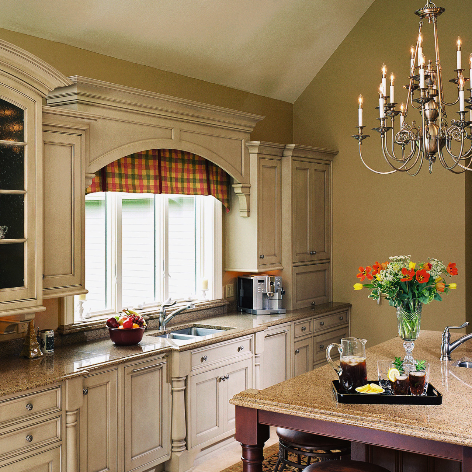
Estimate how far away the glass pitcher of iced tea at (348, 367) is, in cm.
291.0
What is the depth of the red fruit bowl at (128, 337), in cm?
425.8
